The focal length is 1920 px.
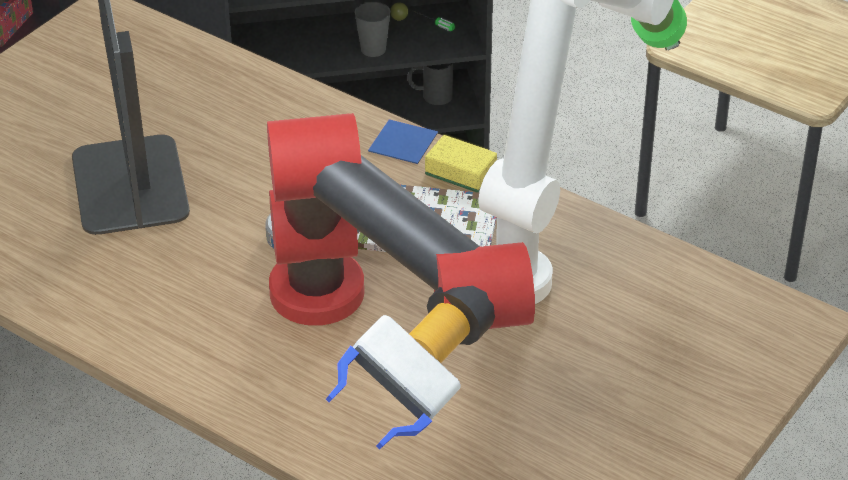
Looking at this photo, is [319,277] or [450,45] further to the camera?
[450,45]

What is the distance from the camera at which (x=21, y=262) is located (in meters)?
2.950

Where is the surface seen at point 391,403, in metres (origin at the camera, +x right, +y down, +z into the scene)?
(-0.046, 0.232, 2.725)

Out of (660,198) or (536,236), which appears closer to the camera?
(536,236)

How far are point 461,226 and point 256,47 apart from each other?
1347 mm

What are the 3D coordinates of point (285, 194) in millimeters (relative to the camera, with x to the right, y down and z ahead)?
(-186, -61, 2572)

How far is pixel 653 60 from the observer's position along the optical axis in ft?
13.368

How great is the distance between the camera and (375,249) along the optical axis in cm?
296.5

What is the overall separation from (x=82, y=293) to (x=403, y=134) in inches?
24.12

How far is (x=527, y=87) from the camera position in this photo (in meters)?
2.678

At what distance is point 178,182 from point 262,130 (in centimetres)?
19.2

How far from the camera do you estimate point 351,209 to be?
2.544 metres

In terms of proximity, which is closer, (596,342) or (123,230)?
(596,342)

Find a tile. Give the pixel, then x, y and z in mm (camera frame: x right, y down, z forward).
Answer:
(403, 141), at (-34, -162, 3163)

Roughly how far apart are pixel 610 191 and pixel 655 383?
1722 mm

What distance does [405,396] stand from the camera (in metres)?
2.383

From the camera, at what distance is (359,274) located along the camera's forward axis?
2875 millimetres

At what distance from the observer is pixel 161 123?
3206 mm

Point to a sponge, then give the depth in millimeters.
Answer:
[459,163], 3063 millimeters
